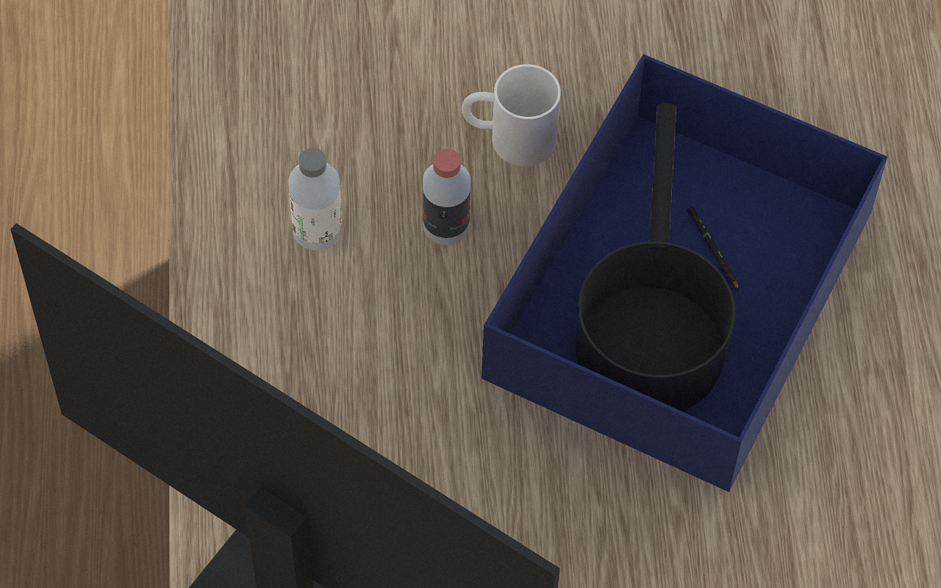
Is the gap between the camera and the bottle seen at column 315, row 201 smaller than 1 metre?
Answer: No.
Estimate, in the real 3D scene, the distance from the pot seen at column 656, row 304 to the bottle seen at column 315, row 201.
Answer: 0.40 metres.
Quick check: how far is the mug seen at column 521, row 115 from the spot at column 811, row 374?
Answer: 0.47 metres.
